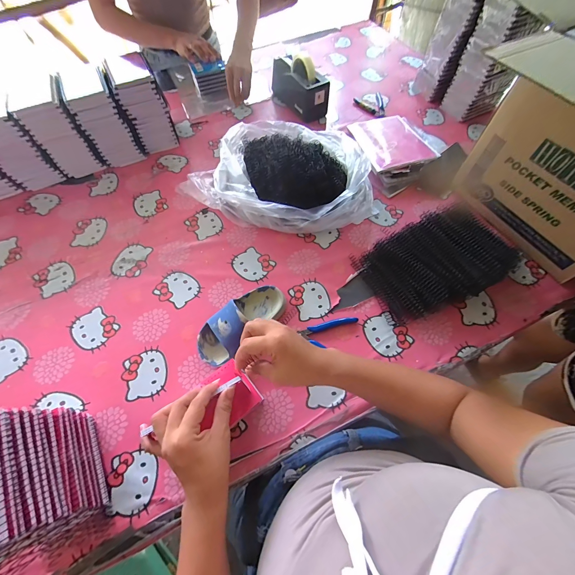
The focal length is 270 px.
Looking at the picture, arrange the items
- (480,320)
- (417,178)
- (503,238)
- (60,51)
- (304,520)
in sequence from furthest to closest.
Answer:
(60,51)
(417,178)
(503,238)
(480,320)
(304,520)

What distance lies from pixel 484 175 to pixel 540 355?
0.613 meters

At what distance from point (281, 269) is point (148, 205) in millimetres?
368

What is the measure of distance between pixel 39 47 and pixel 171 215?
1269 millimetres

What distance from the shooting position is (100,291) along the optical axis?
54.7 centimetres

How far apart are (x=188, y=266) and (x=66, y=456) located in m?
0.350

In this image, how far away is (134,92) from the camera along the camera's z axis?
620 mm

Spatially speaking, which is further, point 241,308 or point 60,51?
point 60,51

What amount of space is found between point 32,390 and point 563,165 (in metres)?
0.972

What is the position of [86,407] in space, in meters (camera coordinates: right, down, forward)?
(-0.328, 0.195, 0.447)

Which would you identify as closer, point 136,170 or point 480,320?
point 480,320

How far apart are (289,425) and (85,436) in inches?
11.71

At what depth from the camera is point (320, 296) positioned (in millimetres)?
534

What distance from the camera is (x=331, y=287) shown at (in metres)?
0.541

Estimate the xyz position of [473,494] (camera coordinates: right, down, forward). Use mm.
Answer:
(127, 141, 187)

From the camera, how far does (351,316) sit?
0.512 metres

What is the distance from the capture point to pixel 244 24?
79.5cm

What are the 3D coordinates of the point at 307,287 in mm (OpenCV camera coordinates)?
(41, 0, 544)

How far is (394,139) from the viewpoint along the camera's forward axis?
0.743 m

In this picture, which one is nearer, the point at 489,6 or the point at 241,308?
the point at 241,308

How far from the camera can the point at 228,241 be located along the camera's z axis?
60.2 cm

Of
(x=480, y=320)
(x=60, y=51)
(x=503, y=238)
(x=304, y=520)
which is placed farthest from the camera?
(x=60, y=51)

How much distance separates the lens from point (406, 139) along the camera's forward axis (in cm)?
71.6
